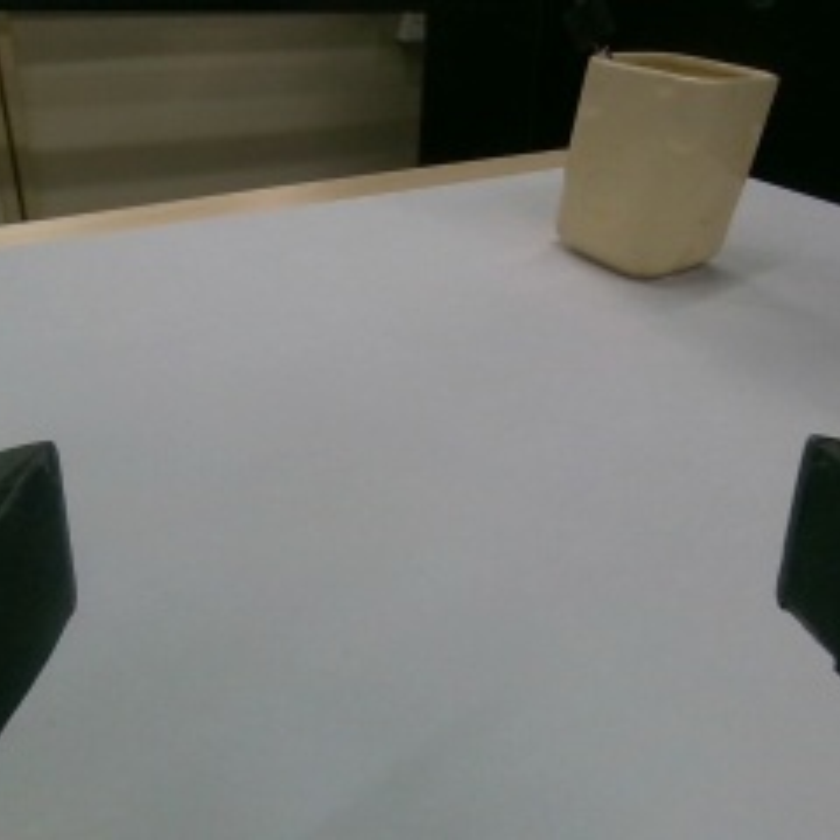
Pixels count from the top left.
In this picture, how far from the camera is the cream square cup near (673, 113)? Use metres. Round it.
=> It's about 0.39 metres away.
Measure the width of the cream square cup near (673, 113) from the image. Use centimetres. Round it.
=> Somewhere near 10 centimetres.
